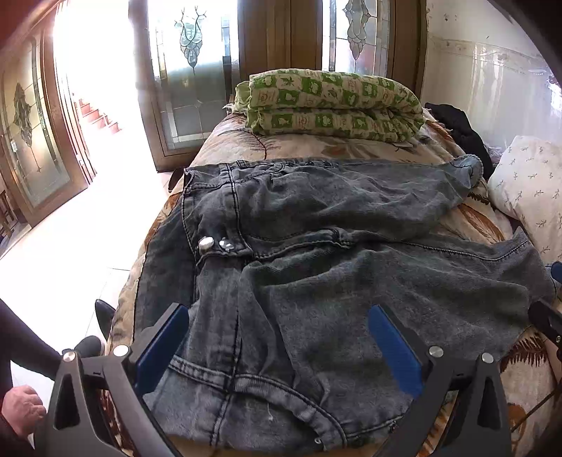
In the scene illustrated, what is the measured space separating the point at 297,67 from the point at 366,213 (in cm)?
101.3

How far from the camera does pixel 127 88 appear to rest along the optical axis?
2060mm

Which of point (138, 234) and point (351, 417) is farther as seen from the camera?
point (138, 234)

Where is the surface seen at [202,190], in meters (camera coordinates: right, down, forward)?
(-0.092, -0.061, 0.248)

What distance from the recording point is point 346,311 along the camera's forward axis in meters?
0.159

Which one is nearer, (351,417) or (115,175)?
(351,417)

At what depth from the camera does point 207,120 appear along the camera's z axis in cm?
104.0

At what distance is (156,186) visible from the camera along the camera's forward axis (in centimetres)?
112.0

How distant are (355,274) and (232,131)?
1.532 feet

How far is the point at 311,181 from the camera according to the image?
25.1 cm

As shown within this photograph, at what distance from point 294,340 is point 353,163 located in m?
0.320

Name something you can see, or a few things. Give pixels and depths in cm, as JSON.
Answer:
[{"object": "folded green checked quilt", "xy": [334, 101], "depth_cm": 38.1}]

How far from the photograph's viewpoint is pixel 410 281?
0.582 feet

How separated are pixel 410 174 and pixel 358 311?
30.8 centimetres

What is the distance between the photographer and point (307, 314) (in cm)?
15.6

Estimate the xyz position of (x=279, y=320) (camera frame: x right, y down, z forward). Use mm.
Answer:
(1, 59, 149)

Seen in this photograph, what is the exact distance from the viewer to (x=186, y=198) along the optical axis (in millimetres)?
239

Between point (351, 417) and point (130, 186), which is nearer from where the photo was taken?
point (351, 417)
